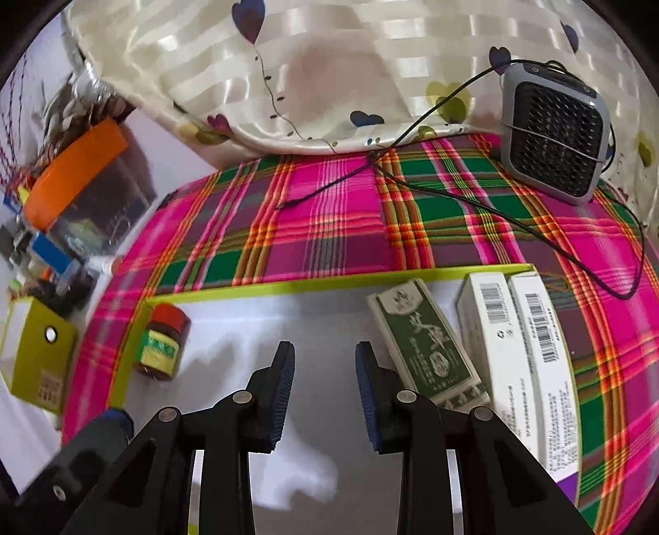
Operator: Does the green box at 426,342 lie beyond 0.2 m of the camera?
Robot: no
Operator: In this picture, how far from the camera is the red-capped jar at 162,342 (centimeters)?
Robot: roughly 14.9 cm
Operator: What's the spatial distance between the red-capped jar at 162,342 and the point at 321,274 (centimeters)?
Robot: roughly 12.8 cm
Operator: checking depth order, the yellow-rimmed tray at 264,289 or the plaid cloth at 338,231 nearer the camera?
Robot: the yellow-rimmed tray
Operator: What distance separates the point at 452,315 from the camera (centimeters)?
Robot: roughly 13.1 cm
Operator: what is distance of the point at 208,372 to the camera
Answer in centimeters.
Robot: roughly 15.5 cm
